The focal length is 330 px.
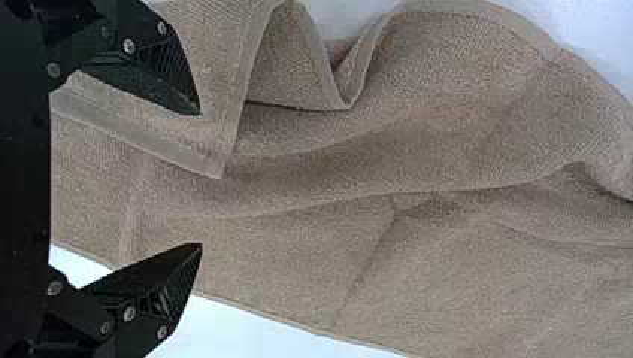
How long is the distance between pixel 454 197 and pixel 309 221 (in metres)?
0.113

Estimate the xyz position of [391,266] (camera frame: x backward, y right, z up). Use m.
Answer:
(-0.274, 0.060, -0.075)

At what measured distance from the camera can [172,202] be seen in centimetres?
25.7

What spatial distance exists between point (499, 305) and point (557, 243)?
7.4cm

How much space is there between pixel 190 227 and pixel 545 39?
290 millimetres

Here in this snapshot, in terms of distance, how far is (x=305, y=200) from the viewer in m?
0.252

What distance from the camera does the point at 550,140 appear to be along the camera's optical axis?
0.226m

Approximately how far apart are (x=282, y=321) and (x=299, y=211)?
0.404ft

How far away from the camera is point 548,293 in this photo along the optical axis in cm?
28.0

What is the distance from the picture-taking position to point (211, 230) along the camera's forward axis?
0.877 ft

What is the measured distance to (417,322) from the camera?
301mm

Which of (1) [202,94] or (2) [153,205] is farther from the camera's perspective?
(2) [153,205]

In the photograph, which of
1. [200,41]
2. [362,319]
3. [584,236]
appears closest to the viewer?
[200,41]

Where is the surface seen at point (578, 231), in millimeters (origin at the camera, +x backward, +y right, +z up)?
(-253, 203, -43)

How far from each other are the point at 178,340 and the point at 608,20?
0.434 meters

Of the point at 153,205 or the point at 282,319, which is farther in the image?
the point at 282,319

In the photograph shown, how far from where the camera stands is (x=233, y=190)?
251 millimetres

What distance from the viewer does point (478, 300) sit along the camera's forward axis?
0.287 m

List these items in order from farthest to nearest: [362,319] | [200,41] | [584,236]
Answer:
[362,319]
[584,236]
[200,41]

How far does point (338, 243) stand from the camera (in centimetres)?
26.8

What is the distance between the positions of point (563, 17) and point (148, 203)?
318 mm

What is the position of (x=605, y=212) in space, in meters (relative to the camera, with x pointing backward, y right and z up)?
(-0.247, 0.218, -0.027)

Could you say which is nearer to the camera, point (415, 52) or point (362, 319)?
point (415, 52)
